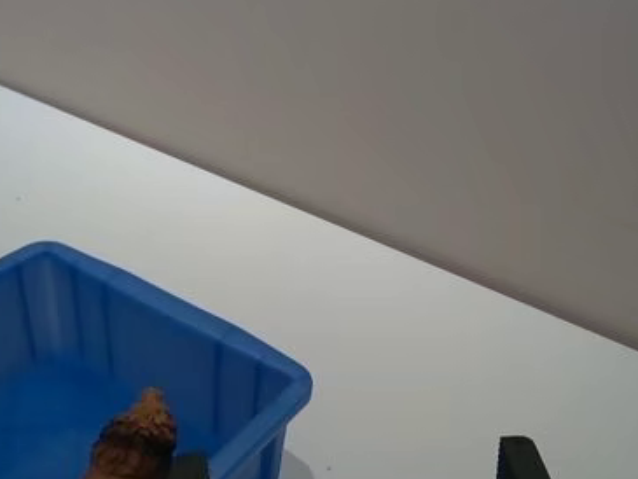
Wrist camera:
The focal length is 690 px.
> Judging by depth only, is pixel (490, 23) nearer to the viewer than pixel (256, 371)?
No
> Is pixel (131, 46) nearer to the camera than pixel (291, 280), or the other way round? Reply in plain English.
The nearer one is pixel (291, 280).
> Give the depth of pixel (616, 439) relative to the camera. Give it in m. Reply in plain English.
Its depth is about 0.394 m.
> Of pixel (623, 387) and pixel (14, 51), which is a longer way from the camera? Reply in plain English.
pixel (14, 51)
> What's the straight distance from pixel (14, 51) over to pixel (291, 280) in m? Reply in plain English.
~0.412 m
